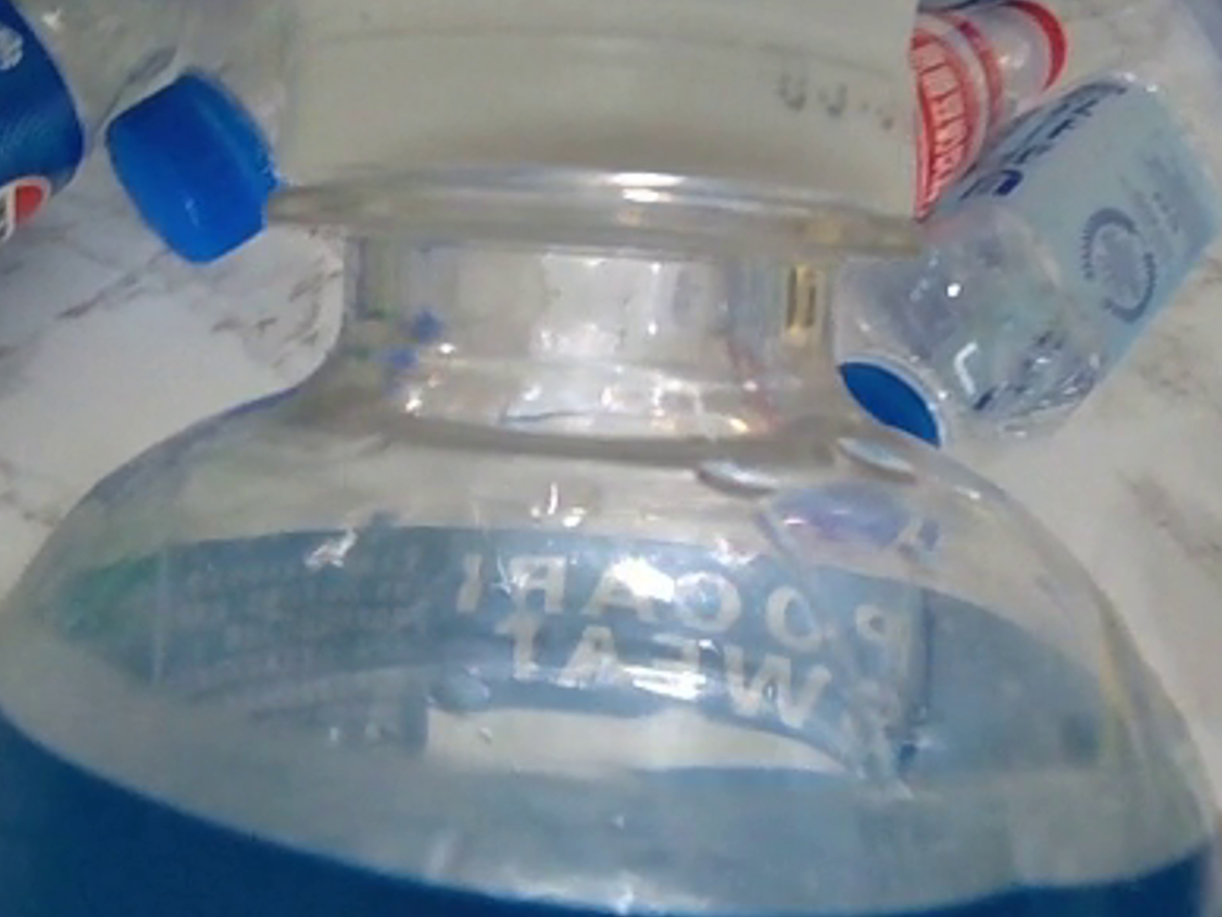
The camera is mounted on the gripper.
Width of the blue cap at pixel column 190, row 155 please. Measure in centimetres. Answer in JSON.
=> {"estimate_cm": 2.5}
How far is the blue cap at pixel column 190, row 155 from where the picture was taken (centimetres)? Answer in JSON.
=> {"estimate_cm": 20.8}
